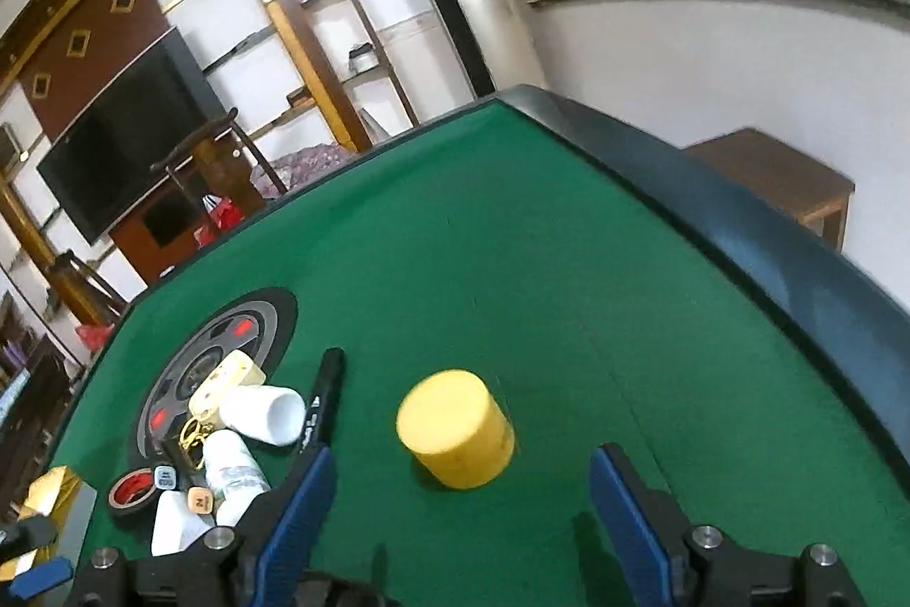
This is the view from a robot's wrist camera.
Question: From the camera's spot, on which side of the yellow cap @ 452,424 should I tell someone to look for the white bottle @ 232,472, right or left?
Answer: Left

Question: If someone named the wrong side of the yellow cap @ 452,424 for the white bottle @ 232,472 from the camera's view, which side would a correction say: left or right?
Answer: Left

